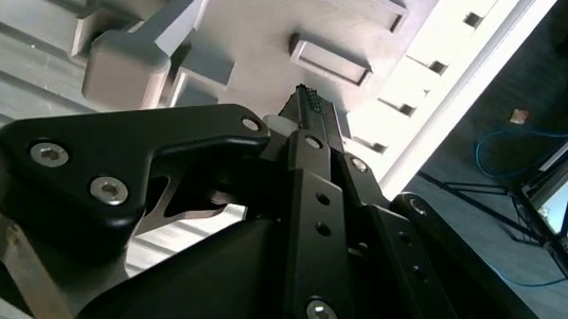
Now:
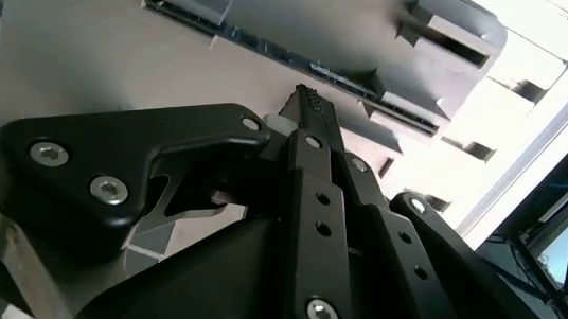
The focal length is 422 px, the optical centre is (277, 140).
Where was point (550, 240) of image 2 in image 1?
[551, 193]
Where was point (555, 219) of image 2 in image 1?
[556, 173]
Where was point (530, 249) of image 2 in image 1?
[532, 202]
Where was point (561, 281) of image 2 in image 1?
[559, 228]
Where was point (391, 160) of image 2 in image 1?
[400, 18]
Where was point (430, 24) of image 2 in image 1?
out of view
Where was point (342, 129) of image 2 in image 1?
out of view
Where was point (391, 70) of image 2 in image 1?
out of view
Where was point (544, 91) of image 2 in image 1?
out of view
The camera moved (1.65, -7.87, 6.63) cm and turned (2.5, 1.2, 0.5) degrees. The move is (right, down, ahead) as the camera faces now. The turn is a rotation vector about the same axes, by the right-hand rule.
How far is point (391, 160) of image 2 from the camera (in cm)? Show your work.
In image 1: (400, 18)
Lens distortion: small
With the camera's turn undone = (400, 18) rotated by (-2.5, -1.2, -0.5) degrees = (388, 37)
Shift in y = 37 − 160 = -123 px
Pixels from centre = 37 − 140 = -103 px
Depth = (focal length × move down − pixels from centre × move ahead) / shift = (422 × (-7.87) − (-103) × 6.63) / (-123) = (-3321.14 − (-682.89)) / (-123) = -2638.25 / (-123) = 21.4 cm
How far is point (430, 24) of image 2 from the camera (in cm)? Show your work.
In image 1: out of view, so can't triangulate
Estimated depth ≈ 16.6 cm
